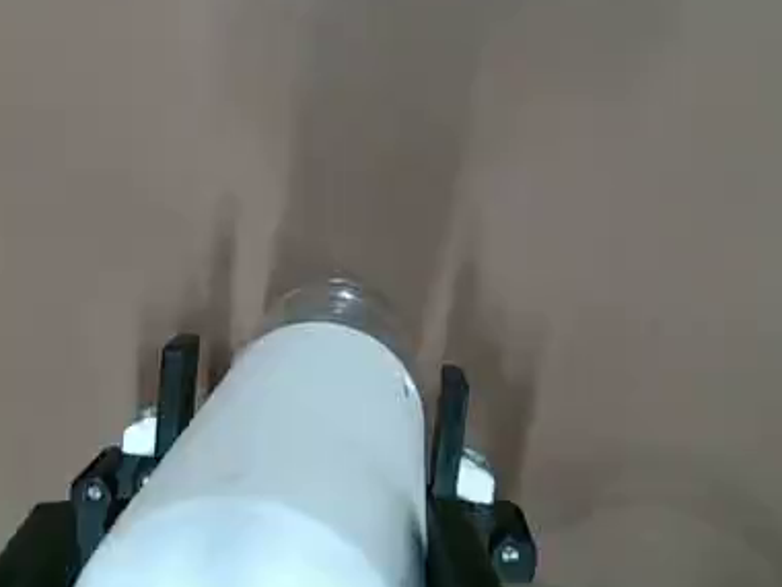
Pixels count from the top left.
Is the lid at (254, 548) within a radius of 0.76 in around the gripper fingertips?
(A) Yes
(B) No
(B)
